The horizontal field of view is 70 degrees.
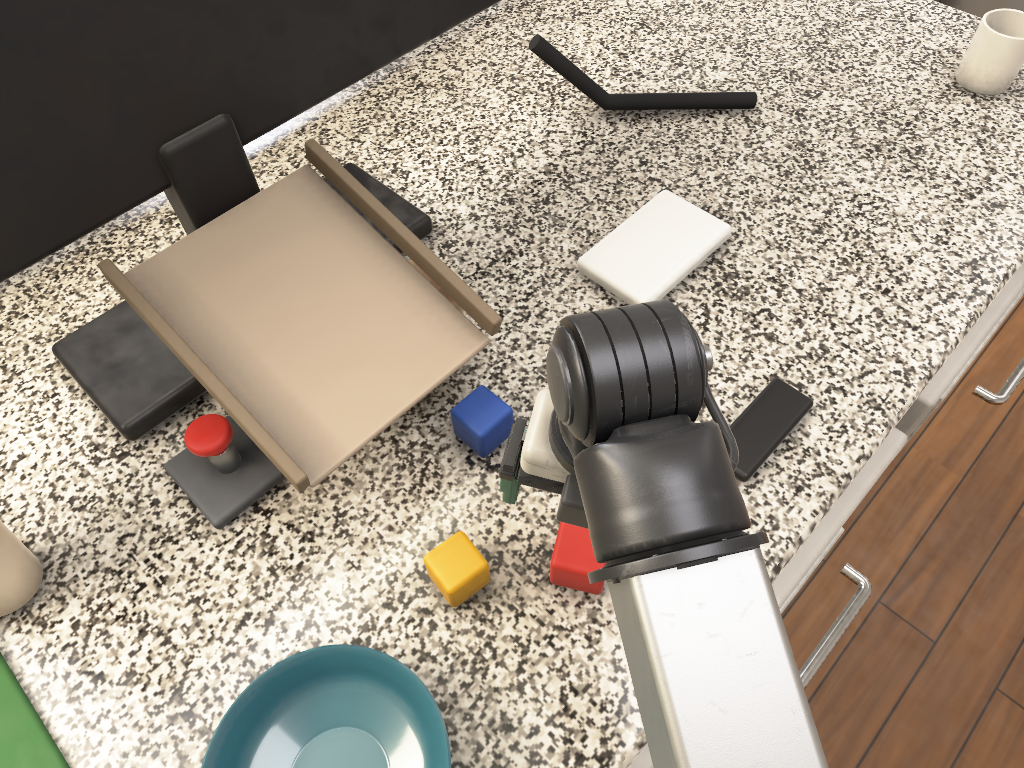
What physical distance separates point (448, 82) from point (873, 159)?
0.634 metres

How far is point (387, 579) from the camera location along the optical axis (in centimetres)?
68.7

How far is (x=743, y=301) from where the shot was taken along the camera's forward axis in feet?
2.852

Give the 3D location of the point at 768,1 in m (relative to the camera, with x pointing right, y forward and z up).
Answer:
(0.439, 1.246, 0.655)

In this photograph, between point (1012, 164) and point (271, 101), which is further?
point (1012, 164)

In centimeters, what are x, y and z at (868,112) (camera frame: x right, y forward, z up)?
(52.3, 106.7, 39.8)

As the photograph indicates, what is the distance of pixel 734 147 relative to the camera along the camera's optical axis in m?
1.030

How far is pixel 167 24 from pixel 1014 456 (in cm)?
197.4

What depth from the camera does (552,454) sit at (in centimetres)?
46.0

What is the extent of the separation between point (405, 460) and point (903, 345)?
22.56 inches

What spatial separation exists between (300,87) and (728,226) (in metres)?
0.526

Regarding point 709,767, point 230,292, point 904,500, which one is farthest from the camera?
point 904,500

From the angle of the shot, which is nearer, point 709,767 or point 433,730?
point 709,767

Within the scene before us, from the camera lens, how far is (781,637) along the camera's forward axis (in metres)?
0.330

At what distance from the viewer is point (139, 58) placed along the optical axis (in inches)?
23.99

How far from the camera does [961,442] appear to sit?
1805mm

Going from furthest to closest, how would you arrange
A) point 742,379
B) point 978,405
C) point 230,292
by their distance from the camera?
1. point 978,405
2. point 742,379
3. point 230,292

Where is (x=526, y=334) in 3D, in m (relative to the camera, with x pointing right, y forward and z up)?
(0.017, 0.849, 0.058)

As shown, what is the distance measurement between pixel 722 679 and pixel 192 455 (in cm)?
60.6

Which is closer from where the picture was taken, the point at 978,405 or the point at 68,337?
the point at 68,337

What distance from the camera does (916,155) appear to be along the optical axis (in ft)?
3.316

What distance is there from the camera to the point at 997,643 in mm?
1532

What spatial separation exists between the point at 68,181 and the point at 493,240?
475 millimetres
